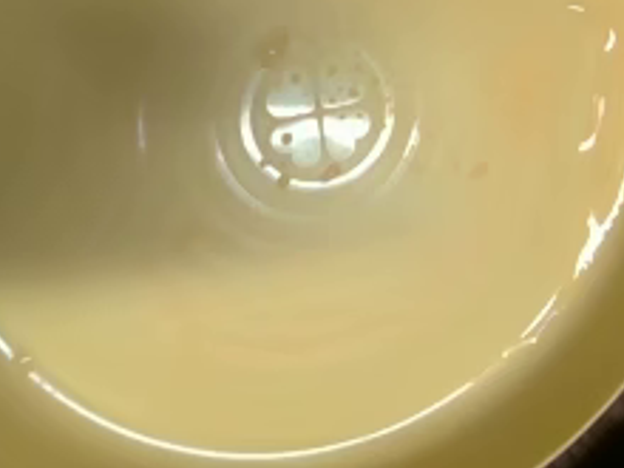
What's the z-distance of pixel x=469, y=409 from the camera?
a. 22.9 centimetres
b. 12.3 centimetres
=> a
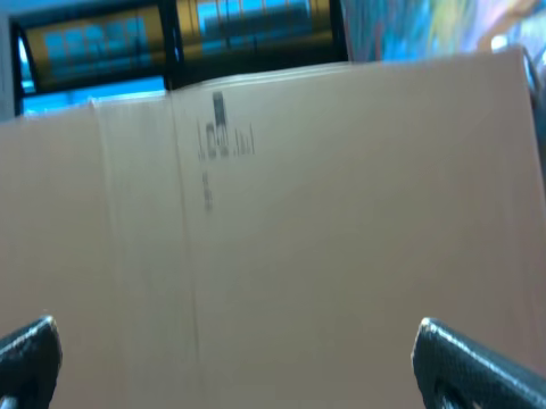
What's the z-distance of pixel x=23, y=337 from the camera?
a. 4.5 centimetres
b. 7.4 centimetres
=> b
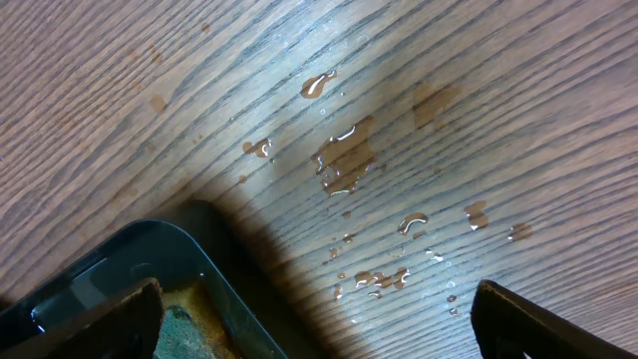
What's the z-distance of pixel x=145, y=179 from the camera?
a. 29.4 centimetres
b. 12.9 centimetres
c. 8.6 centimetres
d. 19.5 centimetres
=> d
